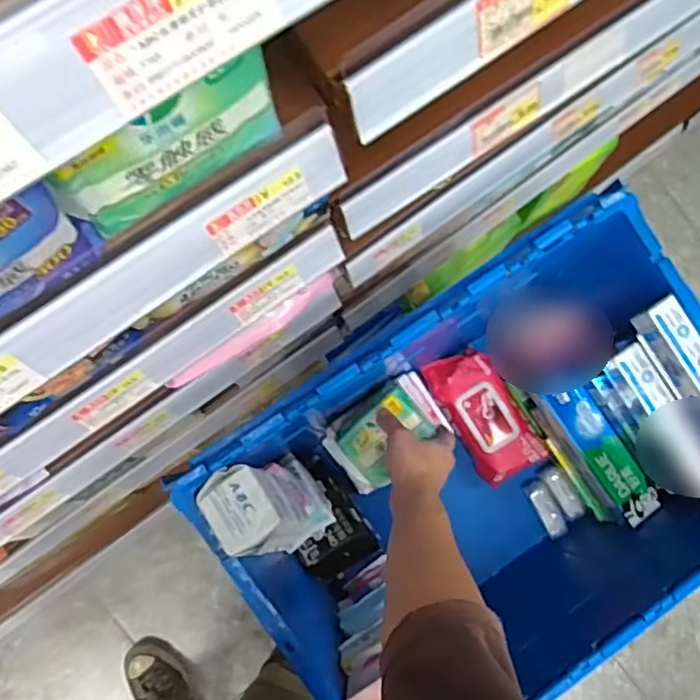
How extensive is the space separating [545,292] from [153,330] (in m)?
0.586

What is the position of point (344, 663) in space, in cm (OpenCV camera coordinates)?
(-0.6, 36.6, 73.5)

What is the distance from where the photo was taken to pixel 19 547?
98.3 cm

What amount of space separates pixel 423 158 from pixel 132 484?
693 mm

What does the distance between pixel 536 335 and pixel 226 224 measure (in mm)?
660

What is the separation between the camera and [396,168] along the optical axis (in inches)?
21.39

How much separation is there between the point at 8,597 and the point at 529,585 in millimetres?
983

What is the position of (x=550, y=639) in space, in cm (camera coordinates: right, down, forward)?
(30.6, 44.3, 92.8)

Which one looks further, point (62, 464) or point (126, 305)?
point (62, 464)

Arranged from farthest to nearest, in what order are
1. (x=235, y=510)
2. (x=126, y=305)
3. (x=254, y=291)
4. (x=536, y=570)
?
(x=536, y=570)
(x=235, y=510)
(x=254, y=291)
(x=126, y=305)

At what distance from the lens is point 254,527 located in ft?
2.109

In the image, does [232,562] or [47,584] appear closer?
[232,562]

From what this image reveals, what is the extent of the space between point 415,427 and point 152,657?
1000mm

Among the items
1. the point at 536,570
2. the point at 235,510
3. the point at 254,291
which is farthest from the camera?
the point at 536,570

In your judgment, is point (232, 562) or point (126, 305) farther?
point (232, 562)

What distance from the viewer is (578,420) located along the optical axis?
2.824ft

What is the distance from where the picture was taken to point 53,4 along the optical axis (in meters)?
0.206

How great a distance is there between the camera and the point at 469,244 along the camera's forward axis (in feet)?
3.667

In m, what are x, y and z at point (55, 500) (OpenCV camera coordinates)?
(-0.322, 0.171, 0.761)

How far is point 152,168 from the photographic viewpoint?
0.334 m

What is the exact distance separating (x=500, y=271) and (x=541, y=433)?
1.131 feet

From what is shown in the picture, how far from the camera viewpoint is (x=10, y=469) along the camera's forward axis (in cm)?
55.2

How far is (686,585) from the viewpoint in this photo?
2.166 ft
